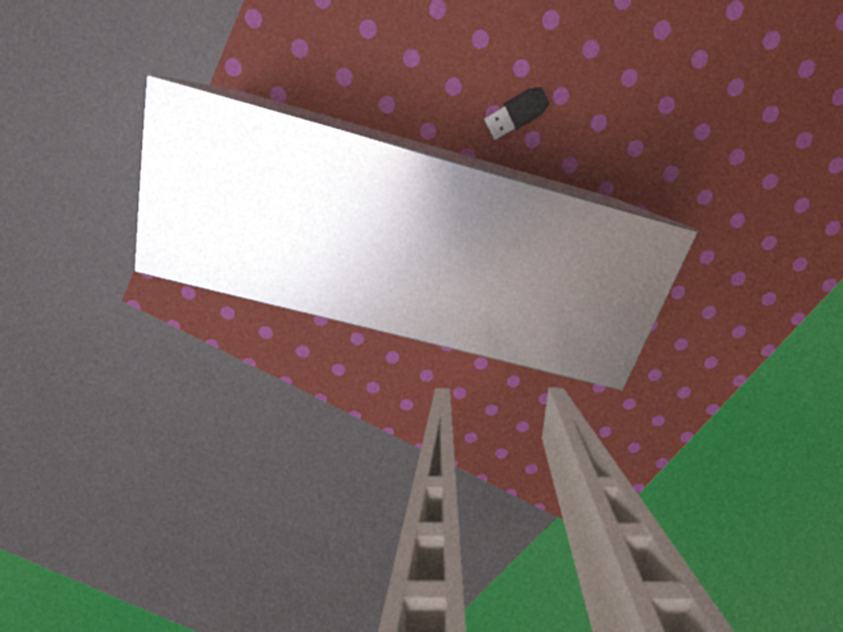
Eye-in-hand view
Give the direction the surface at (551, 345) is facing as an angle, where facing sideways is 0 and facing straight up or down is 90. 90°
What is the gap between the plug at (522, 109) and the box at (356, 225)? 0.012 m
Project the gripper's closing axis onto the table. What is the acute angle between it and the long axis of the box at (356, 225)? 16°
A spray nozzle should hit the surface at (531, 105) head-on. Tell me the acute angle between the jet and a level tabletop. 88°
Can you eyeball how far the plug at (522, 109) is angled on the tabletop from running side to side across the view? 30°
